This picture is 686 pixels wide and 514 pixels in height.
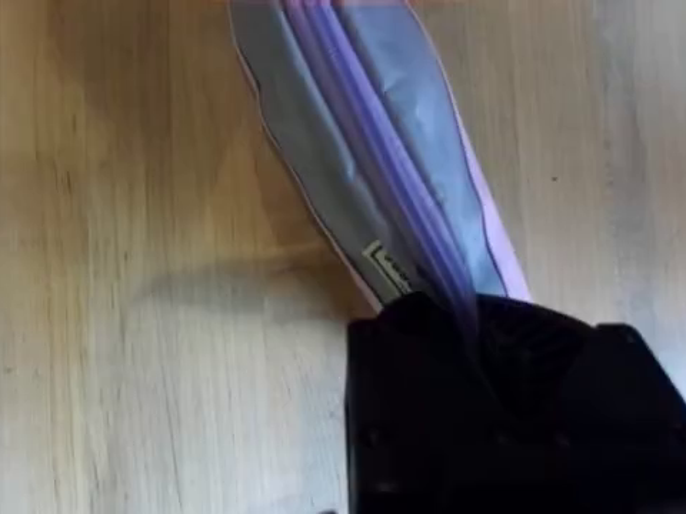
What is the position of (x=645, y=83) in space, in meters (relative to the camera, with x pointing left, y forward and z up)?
(-0.161, 0.281, 0.093)

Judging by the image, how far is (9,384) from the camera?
10.41 inches

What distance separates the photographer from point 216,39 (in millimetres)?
280

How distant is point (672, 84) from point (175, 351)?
29.8cm

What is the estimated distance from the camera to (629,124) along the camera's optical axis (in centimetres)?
27.9

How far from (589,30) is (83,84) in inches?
10.75

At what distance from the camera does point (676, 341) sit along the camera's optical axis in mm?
271

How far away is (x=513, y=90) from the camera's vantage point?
0.280 meters

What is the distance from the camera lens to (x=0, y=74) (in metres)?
0.278

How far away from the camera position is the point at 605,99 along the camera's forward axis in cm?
28.0

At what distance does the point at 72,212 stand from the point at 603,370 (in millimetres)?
258

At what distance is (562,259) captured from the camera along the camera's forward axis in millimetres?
273

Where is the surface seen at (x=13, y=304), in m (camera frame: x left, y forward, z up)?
(0.171, 0.268, -0.025)

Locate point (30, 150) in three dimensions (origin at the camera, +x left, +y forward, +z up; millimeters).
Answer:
(166, 274, 57)

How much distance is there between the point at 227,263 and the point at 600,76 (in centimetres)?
22.2

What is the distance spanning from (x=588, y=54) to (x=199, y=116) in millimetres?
210

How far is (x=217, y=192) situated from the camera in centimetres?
27.4

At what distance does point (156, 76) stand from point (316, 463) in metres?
0.220
